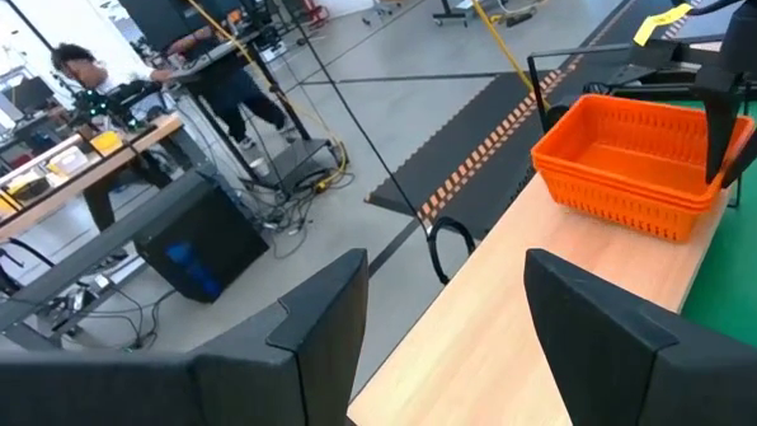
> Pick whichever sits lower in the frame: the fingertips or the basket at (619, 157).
The fingertips.
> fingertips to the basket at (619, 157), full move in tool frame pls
Right 218 millimeters, down 52 millimeters, forward 342 millimeters.
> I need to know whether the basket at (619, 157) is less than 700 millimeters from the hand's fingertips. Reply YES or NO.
YES.
